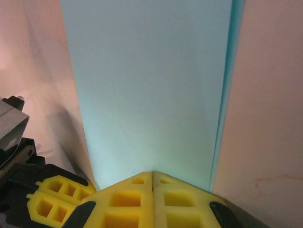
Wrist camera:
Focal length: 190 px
1. How does the arm need to move the fingertips, in the gripper frame, to reach the sheet at (147, 85)? [mm] Return JSON. Use signs: + is right and down and forward.
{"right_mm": -3, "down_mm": -48, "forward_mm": 6}
